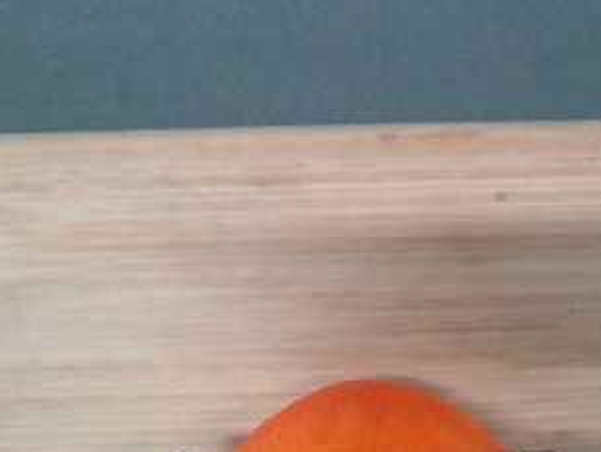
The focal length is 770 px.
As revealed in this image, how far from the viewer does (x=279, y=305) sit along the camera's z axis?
17.2 cm

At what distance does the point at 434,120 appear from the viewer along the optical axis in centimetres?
17.3

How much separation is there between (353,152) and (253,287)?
1.46 inches

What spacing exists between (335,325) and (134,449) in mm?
55

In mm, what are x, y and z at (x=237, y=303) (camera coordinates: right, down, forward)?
(-13, 17, 174)

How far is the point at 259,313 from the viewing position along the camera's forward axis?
17.3 centimetres

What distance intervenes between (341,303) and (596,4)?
87mm

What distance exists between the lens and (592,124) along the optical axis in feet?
0.523

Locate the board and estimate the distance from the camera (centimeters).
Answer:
(369, 261), 16.8 centimeters

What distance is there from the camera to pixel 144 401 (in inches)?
7.12

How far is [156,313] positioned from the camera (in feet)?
0.579

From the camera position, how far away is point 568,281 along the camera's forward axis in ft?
0.531

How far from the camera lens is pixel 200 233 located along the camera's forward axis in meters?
0.172

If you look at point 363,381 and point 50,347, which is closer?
point 363,381

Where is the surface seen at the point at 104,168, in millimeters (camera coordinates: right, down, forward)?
(-41, -12, 172)

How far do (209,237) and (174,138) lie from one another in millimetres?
22
